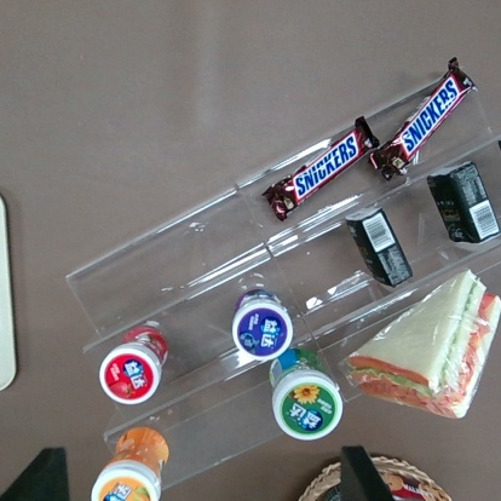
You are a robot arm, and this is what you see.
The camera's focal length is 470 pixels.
**Question:** how much to nudge the hand left or right for the green gum at (307, 404)
**Answer:** right 6 cm

**Question:** How far should the end effector advance along its axis to be level with the green gum at (307, 404)?
**Answer:** 21 cm

